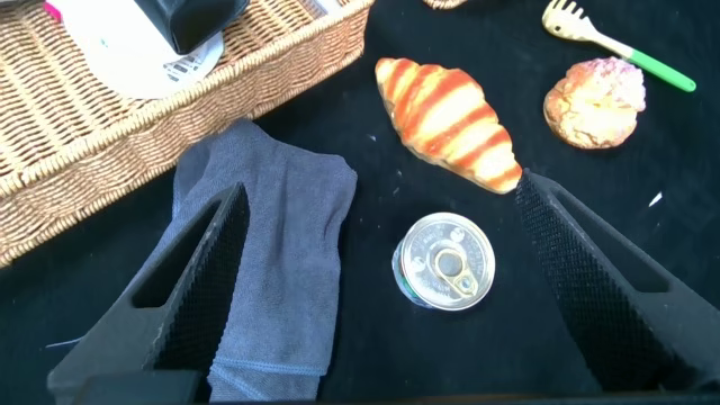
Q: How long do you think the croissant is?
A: approx. 124 millimeters
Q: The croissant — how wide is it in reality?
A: approx. 72 millimeters
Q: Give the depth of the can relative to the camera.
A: approx. 248 millimeters
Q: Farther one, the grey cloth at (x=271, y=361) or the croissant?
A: the croissant
